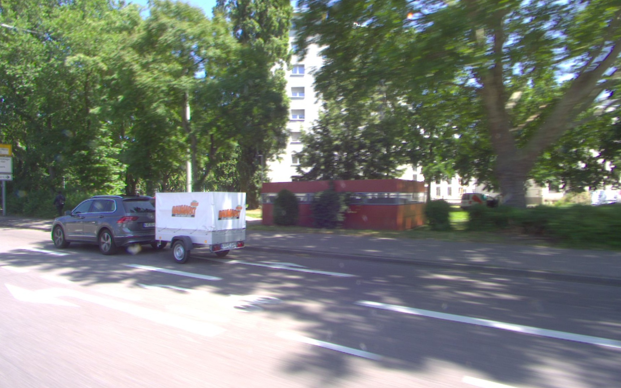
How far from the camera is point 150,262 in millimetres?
8666

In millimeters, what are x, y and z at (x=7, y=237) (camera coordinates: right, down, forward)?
(-11913, 1659, 13976)

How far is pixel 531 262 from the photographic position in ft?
25.9

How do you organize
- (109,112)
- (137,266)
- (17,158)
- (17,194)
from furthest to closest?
1. (17,158)
2. (17,194)
3. (109,112)
4. (137,266)

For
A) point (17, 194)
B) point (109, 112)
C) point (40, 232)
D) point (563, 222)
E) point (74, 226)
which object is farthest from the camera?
point (17, 194)

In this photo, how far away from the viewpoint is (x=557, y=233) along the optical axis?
9799mm

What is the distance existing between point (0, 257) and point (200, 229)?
218 inches

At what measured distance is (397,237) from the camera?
12.0 m

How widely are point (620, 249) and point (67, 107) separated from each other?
89.6 ft

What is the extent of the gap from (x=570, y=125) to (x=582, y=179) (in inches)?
765

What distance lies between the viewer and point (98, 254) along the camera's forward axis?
9.99 metres

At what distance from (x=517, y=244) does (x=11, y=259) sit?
13.4 metres

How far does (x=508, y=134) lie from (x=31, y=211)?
31.2 metres

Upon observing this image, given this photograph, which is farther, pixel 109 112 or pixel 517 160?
pixel 109 112

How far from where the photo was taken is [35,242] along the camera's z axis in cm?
1255

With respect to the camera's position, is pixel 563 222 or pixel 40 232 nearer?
pixel 563 222

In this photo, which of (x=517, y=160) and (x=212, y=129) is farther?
(x=212, y=129)

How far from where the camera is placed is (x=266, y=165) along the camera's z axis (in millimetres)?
38081

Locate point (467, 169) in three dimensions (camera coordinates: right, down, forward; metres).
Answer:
(14.28, -2.16, 32.26)

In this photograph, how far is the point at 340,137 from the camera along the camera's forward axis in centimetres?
2400

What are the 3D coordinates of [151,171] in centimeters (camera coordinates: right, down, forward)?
(-917, -127, 2048)

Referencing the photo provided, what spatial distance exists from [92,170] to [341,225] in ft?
61.3

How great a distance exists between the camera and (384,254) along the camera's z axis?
29.8ft
